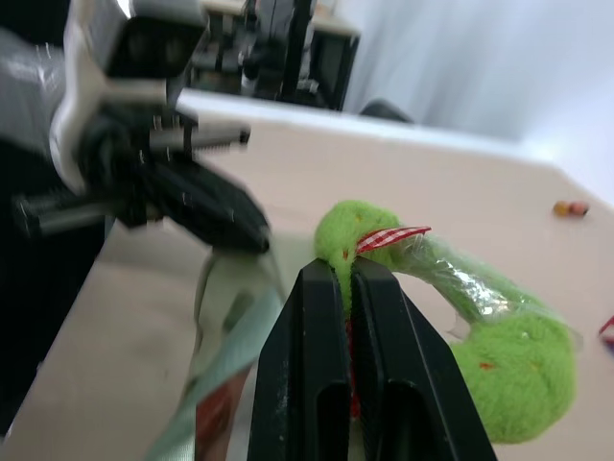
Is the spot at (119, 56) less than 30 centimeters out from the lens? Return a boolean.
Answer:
true
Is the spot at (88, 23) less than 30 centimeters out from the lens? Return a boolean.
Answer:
true
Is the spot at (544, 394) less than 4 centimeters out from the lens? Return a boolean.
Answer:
false
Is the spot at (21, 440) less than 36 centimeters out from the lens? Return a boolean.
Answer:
true
